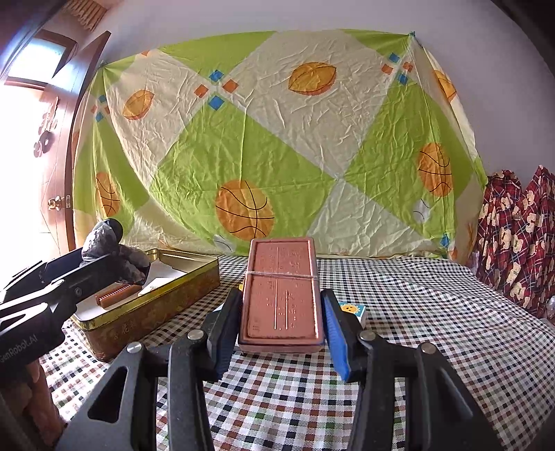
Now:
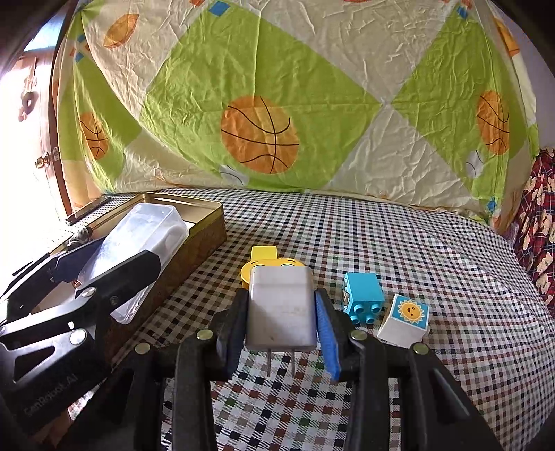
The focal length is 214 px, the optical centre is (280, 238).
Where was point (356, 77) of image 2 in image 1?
[315, 160]
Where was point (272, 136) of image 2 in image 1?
[254, 211]
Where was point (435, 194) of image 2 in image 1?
[389, 243]
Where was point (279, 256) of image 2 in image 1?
hidden
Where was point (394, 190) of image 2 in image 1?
[352, 247]
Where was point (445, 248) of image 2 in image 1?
[395, 281]
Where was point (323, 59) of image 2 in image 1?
[290, 149]
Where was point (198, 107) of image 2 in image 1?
[198, 185]
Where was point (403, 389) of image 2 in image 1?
on the gripper
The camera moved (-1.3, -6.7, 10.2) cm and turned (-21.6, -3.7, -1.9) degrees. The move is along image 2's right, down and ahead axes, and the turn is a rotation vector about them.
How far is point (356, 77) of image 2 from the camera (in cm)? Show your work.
Same point in image 1: (315, 160)
Lens distortion: too large to triangulate
Depth ~ 28.5 cm
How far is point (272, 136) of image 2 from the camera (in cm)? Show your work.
Same point in image 1: (254, 211)
Lens distortion: too large to triangulate
Depth ~ 37.0 cm
